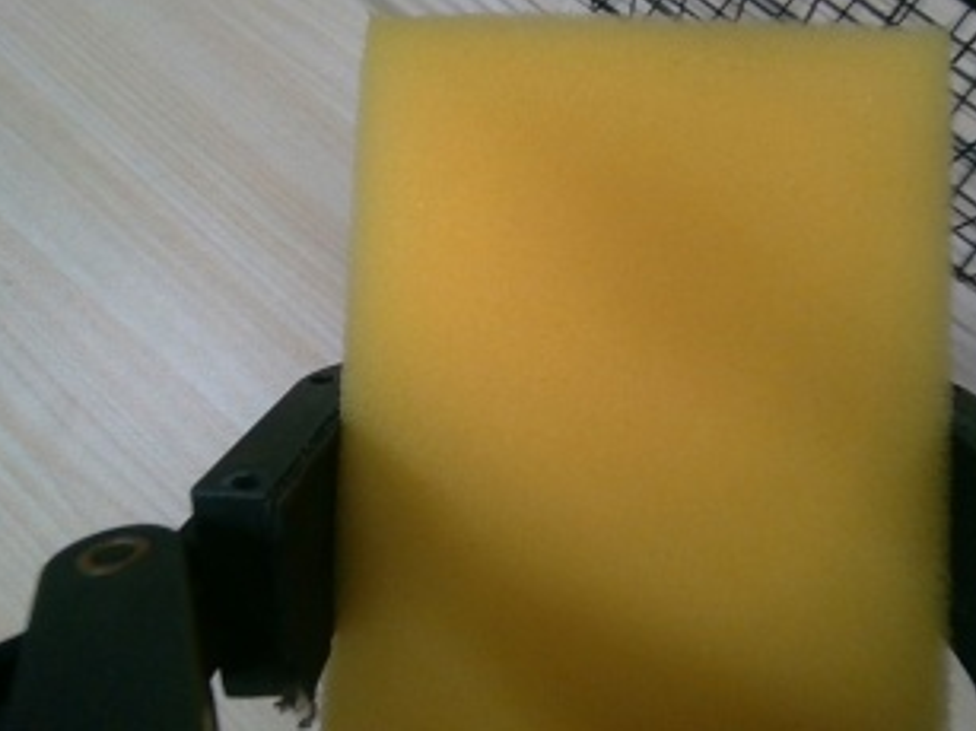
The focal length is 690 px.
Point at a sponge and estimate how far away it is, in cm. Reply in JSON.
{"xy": [643, 382], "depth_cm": 7.4}
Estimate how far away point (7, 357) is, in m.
0.182
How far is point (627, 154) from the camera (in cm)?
7.4
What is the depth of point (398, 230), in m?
0.076
